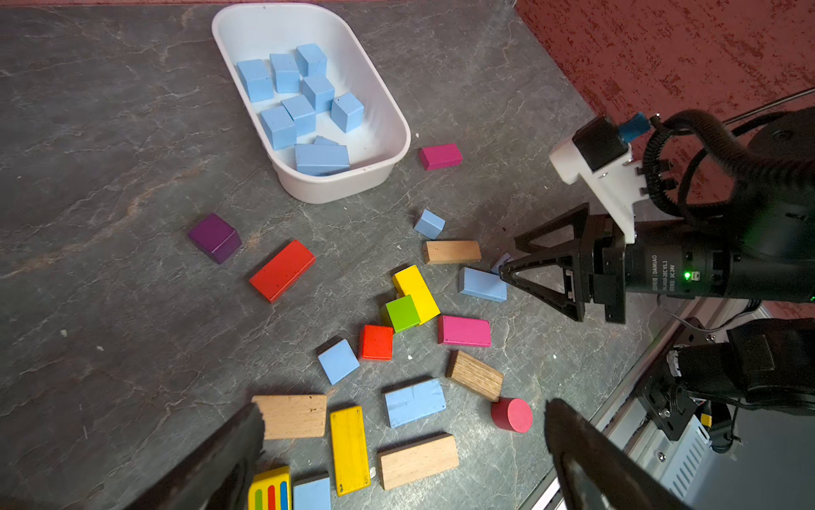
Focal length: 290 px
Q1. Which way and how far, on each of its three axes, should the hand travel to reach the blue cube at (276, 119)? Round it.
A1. left 15 cm; up 7 cm; forward 30 cm

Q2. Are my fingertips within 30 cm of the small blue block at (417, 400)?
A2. yep

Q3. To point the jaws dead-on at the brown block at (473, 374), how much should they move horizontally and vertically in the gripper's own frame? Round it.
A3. right 8 cm; down 16 cm

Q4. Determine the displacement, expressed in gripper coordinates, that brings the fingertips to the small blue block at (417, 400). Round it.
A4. right 1 cm; down 16 cm; forward 13 cm

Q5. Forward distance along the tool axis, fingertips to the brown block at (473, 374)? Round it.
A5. 16 cm

